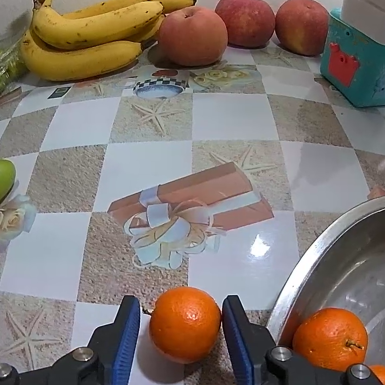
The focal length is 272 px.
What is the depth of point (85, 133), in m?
0.211
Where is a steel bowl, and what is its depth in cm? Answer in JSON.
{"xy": [326, 239], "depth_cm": 12.0}
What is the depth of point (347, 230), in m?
0.121
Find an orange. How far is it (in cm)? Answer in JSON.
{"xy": [185, 324], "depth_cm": 10.9}
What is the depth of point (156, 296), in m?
0.150
